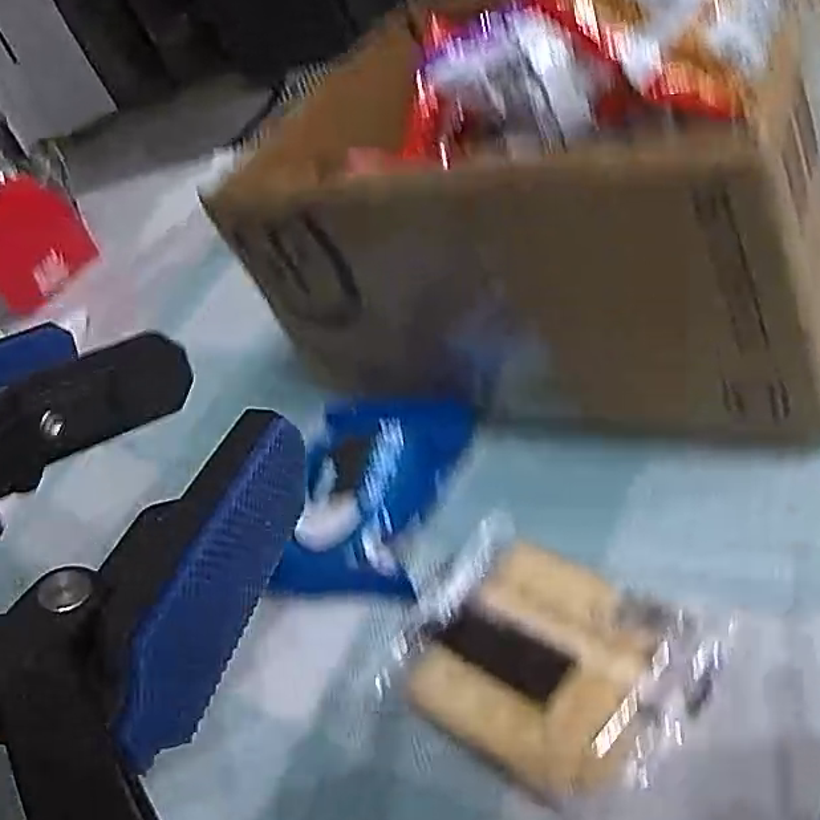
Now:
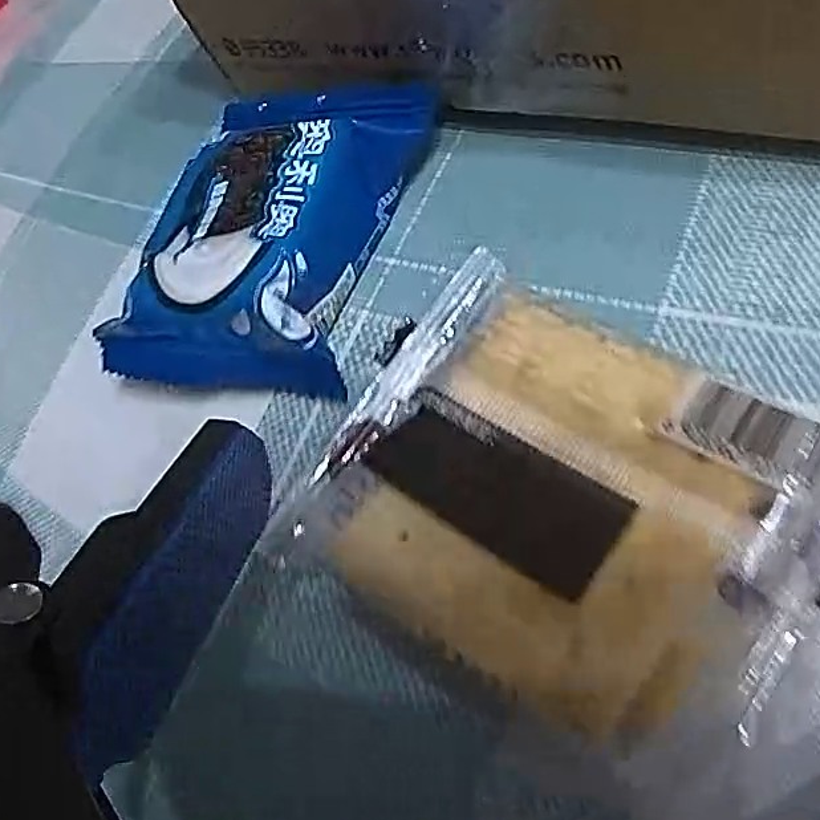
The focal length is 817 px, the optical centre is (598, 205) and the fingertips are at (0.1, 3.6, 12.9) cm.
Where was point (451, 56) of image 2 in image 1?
[478, 378]
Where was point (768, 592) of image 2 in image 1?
[655, 705]
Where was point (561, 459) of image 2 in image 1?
[540, 635]
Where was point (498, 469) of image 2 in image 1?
[505, 640]
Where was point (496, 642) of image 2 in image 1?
[501, 735]
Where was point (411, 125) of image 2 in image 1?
[455, 424]
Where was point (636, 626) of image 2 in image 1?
[579, 724]
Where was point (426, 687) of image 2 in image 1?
[463, 771]
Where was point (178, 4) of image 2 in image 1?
[285, 328]
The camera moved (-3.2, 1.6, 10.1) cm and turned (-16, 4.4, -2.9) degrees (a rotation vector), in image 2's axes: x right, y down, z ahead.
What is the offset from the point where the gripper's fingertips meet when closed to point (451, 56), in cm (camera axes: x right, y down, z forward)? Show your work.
In image 1: (478, 378)
Lens distortion: too large to triangulate
Depth by eye ≈ 18.7 cm
Right of the camera = (x - centre x) * depth / focal length = (451 - 598) * 18.7 / 817 = -3.4 cm
Down from the camera = (y - centre y) * depth / focal length = (56 - 205) * 18.7 / 817 = -3.4 cm
From the fingertips = (right, down, depth) - fingertips = (-3.4, -3.4, 18.7) - (0.1, 3.6, 12.9) = (-3.5, -7.0, 5.8) cm
Between the fingers? no
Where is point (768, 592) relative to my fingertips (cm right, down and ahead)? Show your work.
In image 1: (655, 705)
Lens distortion: large, but it has little effect on this depth
Without the rotation = (655, 705) rotated by (16, -4.4, 2.9) degrees = (572, 431)
Shift in x = 572 - 768 = -196 px
Pixels from centre = 572 - 598 = -26 px
Depth = (focal length * move right - pixels from centre * move ahead) / shift = (817 * (-3.2) - (-26) * 10.1) / (-196) = (-2614.4 - (-262.6)) / (-196) = -2351.8 / (-196) = 12.0 cm
Right of the camera ≈ 2.8 cm
Down from the camera ≈ 6.3 cm
From the fingertips = (right, down, depth) - fingertips = (2.8, 6.3, 12.0) - (0.1, 3.6, 12.9) = (2.7, 2.7, -0.9) cm
Between the fingers? no
